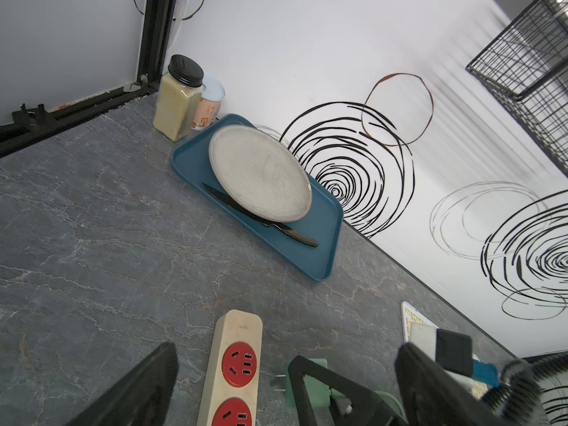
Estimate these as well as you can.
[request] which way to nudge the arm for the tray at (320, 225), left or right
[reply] right
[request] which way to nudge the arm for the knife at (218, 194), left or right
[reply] left
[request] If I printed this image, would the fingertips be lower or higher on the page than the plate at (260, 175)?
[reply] Lower
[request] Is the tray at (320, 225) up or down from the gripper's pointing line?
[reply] down
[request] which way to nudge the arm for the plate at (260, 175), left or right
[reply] left
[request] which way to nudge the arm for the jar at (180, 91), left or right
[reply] left
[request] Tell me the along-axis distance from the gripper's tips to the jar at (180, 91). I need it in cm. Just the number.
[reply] 29.0
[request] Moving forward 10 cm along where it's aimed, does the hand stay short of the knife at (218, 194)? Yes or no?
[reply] Yes
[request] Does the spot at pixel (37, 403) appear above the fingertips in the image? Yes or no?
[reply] No
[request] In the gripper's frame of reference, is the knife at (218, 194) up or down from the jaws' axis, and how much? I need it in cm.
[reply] 4.8 down
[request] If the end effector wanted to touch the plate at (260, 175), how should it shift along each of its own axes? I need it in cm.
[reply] 5.0 left / 4.5 down / 35.3 forward
